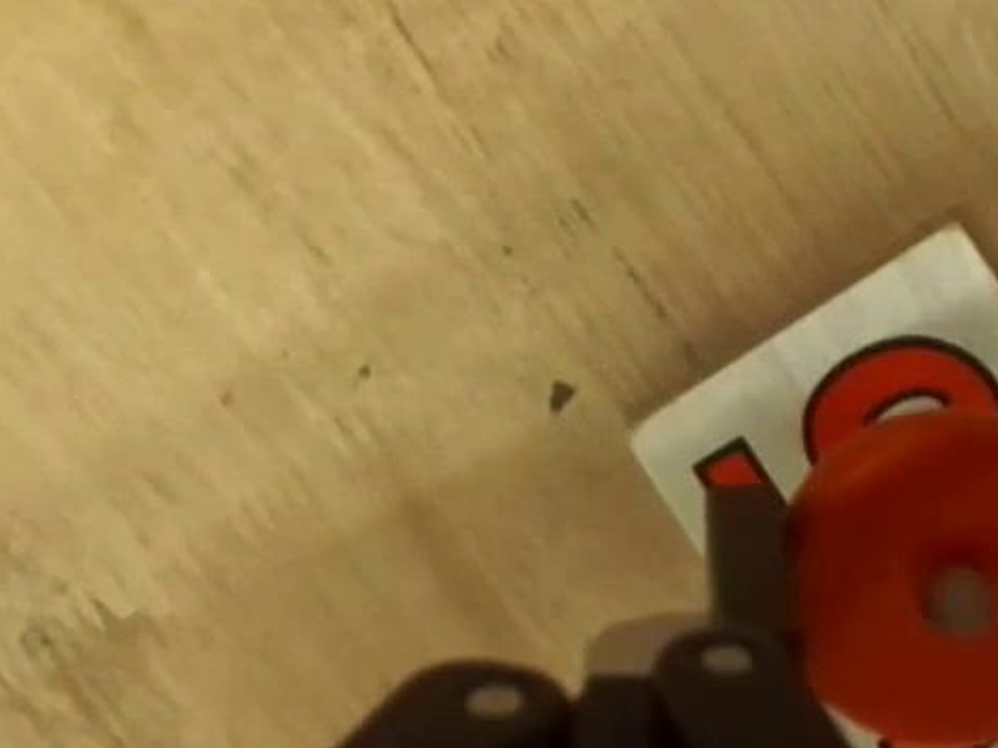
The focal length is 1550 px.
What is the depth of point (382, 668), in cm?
22.8
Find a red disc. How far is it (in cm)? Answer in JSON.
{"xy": [954, 530], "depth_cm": 16.0}
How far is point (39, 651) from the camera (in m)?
0.227
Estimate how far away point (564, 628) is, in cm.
22.6
